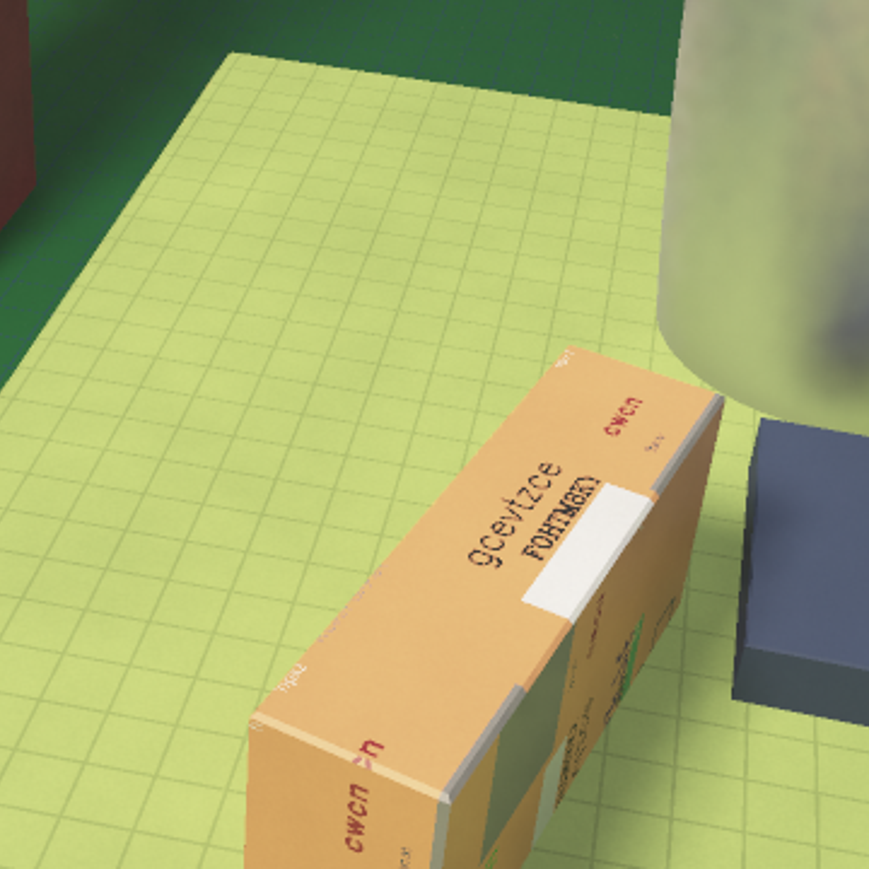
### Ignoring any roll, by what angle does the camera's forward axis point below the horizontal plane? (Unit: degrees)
roughly 35°

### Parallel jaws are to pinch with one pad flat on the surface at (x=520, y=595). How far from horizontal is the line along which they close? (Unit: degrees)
roughly 90°

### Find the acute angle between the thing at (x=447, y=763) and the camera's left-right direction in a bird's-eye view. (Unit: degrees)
roughly 64°

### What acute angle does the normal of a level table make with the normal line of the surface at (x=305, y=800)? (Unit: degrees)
roughly 90°

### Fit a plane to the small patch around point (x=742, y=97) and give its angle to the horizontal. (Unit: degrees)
roughly 87°

